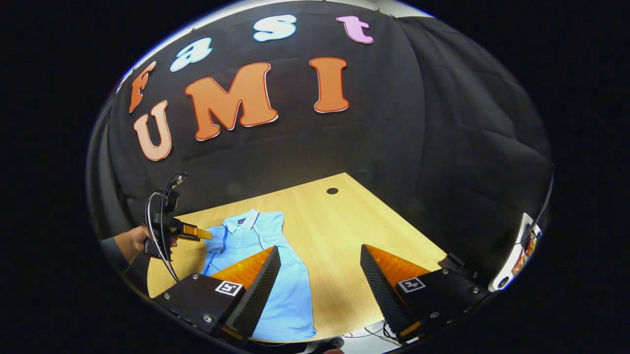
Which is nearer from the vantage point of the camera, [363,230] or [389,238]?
[389,238]

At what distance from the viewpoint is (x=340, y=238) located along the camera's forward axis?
43.2 cm

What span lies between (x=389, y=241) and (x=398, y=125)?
65.7 centimetres

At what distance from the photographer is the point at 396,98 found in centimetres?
60.5

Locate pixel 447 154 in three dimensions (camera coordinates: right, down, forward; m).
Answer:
(0.592, -0.135, 0.520)

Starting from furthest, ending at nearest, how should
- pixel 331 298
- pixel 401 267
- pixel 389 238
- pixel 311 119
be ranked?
pixel 311 119, pixel 389 238, pixel 331 298, pixel 401 267

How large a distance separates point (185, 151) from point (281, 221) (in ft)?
1.798

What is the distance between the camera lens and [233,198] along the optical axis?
0.706 meters

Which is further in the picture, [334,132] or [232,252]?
[334,132]

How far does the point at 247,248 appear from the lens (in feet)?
1.383

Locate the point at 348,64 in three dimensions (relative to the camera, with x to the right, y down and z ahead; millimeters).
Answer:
(143, -579, 499)

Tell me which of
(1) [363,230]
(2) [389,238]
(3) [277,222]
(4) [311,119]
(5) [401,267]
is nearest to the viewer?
(5) [401,267]

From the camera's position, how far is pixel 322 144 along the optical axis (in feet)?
2.285

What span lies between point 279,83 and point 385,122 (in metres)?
0.546

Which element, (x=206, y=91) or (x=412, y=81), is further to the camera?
(x=412, y=81)

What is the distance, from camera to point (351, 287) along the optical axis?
27.4 cm

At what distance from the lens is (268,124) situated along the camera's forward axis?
1.870ft

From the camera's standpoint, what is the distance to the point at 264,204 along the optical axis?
673mm

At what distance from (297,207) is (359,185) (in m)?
0.300

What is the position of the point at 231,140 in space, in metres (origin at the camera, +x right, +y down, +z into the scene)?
(-0.344, -0.185, 0.556)

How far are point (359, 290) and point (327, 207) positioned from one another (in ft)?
1.229

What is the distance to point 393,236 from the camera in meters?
0.391

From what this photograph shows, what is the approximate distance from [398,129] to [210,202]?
108.1 centimetres
